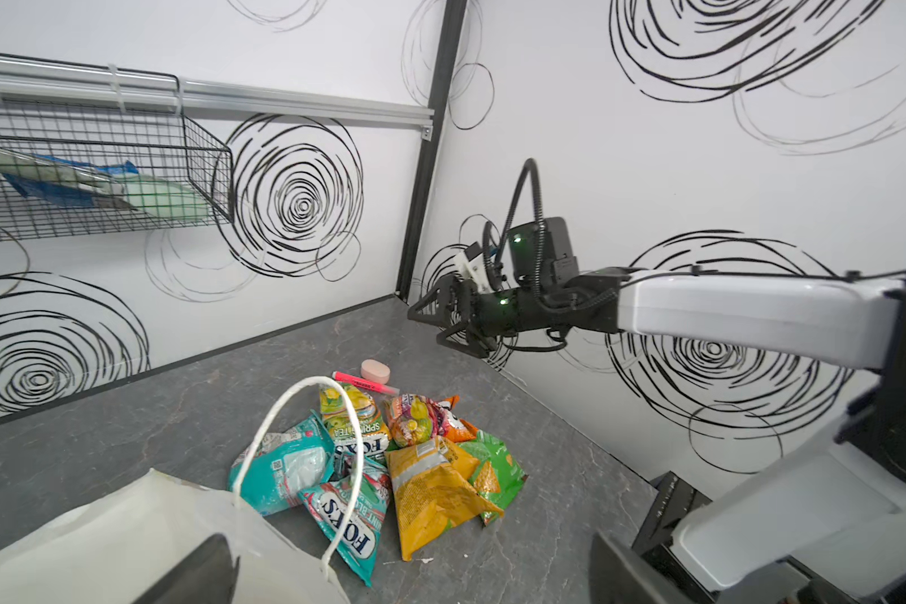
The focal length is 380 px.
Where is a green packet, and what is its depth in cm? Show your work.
Position in the image: (500, 477)
Edge pixels: (470, 441), (513, 498)
Size in pixels = √((513 - 470)² + (498 - 441)²) = 71 px
Real size ≈ 10.9 cm
Distance = focal length × real size / size in pixels = 380 × 10.9 / 71 = 58.3 cm
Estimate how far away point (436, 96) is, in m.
0.83
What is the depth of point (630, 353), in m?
0.70
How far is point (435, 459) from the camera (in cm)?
50.4
